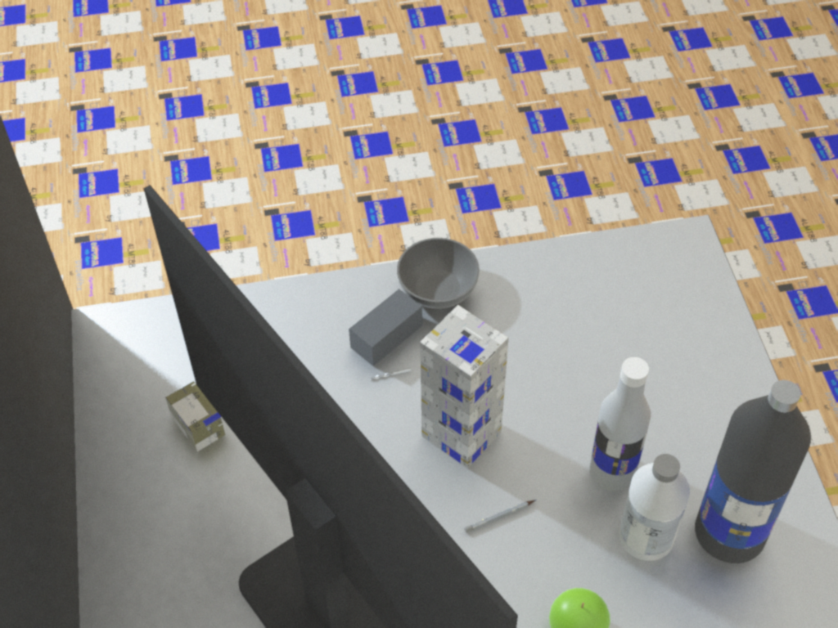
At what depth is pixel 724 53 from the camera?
10.480ft

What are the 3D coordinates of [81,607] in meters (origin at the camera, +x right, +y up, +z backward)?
(-0.402, -0.350, -1.527)

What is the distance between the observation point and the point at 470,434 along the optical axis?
1574mm

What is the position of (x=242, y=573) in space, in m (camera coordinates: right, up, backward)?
(-0.212, -0.312, -1.540)

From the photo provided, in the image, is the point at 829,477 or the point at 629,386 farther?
the point at 829,477

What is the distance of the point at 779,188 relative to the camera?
2.92 metres

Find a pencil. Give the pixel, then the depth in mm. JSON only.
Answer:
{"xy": [497, 516], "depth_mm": 1586}

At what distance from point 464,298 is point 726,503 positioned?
1.570ft

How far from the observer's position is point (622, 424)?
4.910ft

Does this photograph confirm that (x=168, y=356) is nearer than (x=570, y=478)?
No

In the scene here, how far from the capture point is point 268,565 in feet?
5.07

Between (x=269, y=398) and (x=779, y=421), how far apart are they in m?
0.53

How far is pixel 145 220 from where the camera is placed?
9.461 ft

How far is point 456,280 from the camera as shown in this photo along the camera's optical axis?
5.948 ft

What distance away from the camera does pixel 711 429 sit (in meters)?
1.67

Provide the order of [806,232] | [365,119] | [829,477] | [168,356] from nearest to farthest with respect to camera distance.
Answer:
[168,356], [829,477], [806,232], [365,119]

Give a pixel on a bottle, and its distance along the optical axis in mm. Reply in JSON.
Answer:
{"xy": [621, 429], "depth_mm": 1501}

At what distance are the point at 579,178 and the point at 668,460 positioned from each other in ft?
5.18

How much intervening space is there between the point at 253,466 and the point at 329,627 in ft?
0.85
